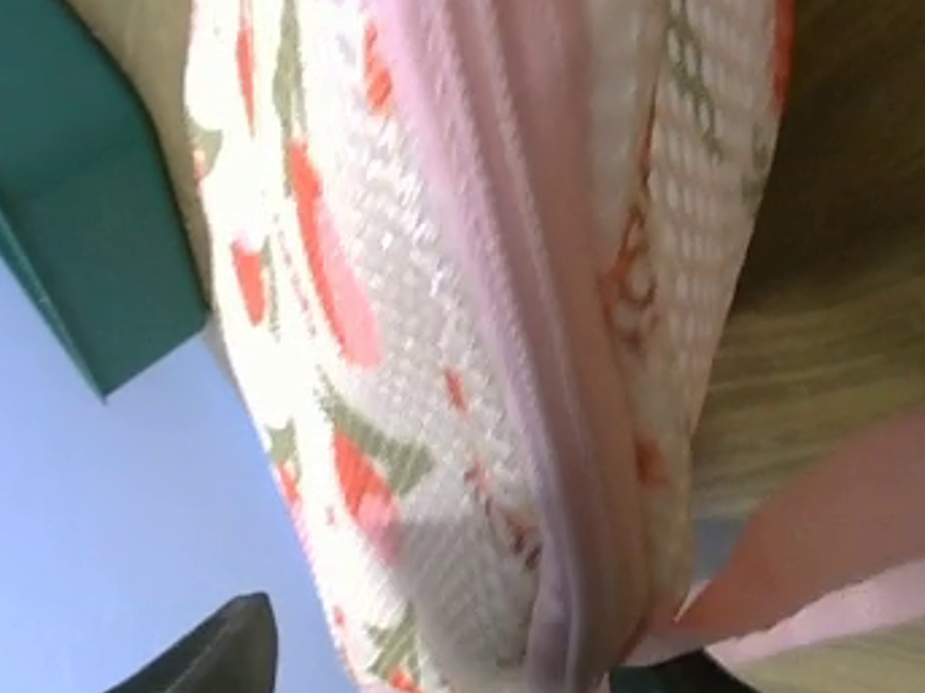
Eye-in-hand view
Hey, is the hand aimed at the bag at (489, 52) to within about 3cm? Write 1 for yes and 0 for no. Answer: 0
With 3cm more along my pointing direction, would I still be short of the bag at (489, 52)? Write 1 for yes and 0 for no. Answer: 0
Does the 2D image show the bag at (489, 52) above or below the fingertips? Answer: above
